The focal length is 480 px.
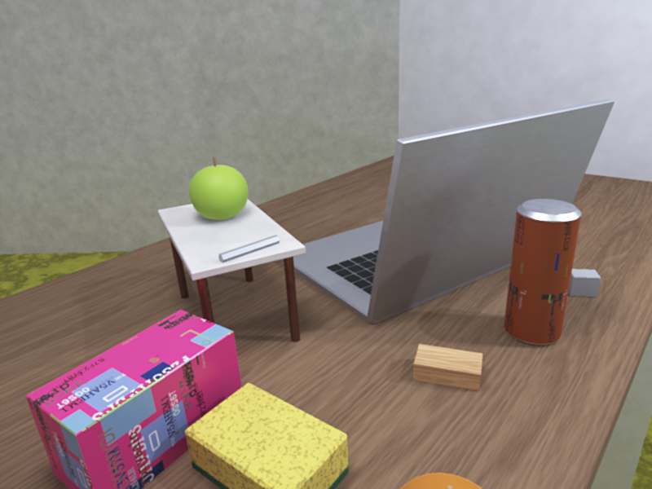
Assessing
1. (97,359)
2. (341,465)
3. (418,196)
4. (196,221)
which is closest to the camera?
(341,465)

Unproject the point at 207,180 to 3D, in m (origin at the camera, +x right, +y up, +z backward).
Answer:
(-0.120, 0.065, -0.483)

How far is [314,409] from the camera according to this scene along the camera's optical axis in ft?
1.305

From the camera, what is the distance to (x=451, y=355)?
0.426 metres

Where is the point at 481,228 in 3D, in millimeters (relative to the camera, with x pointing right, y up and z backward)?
(172, 18, -530)

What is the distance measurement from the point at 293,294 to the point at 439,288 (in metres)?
0.180

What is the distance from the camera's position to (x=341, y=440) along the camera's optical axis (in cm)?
32.1

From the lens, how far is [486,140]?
0.453 metres

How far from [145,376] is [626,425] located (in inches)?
46.67

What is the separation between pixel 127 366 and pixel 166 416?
46 millimetres

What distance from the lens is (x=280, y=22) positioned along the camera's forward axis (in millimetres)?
2586

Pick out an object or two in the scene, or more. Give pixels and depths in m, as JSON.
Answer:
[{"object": "box", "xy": [135, 403], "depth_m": 0.315}, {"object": "sponge", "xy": [266, 445], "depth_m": 0.319}, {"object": "block", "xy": [584, 283], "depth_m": 0.535}]

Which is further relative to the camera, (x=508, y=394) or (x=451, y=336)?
(x=451, y=336)

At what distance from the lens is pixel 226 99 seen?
9.061 ft

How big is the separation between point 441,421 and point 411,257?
0.165 metres

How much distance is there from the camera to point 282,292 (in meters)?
0.588

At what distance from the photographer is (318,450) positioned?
313 mm

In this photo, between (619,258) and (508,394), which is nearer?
(508,394)
